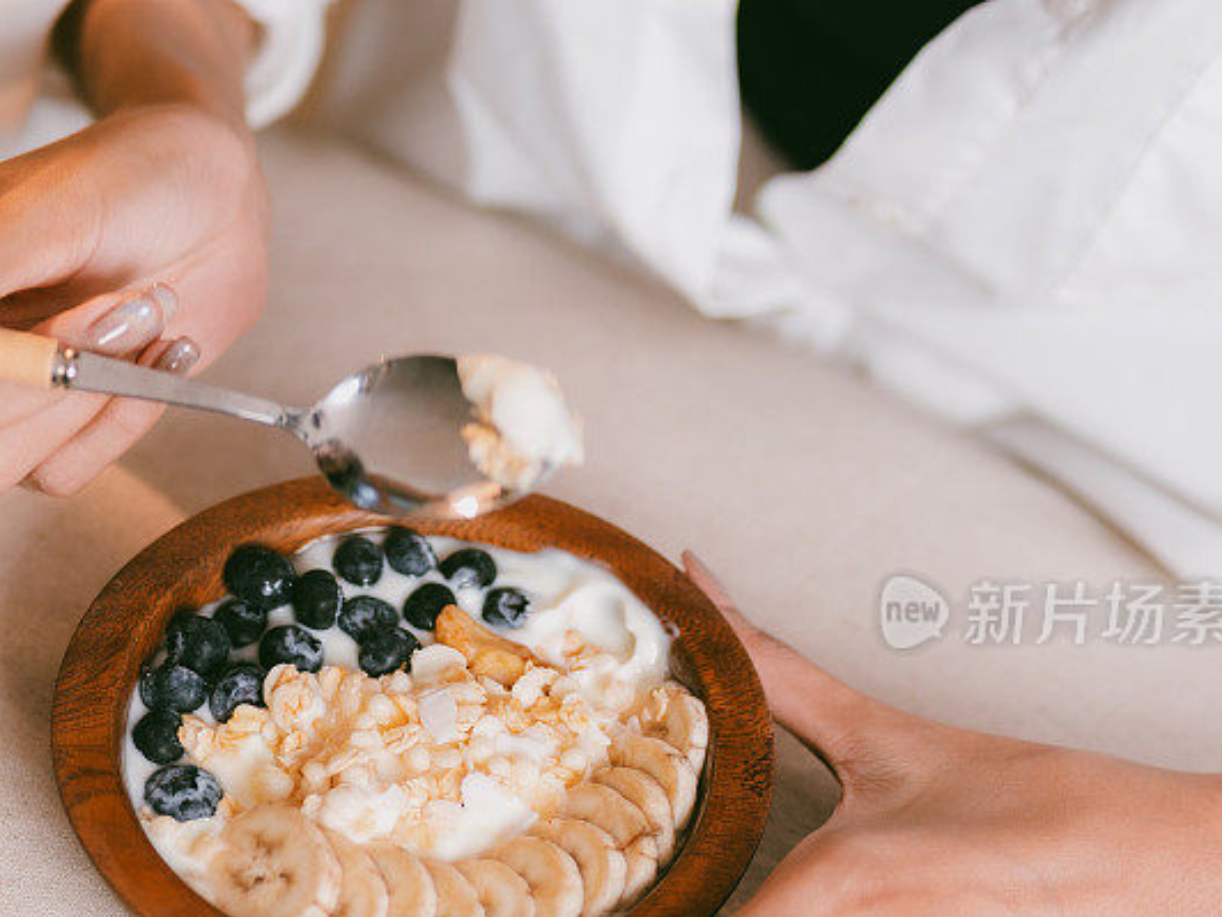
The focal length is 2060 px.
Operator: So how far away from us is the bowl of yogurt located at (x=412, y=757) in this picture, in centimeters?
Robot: 40.0 cm.
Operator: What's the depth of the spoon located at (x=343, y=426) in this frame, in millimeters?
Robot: 438 mm.
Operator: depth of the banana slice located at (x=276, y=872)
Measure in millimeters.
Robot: 381 mm.
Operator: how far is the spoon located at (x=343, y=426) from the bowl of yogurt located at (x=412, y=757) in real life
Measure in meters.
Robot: 0.079 m.
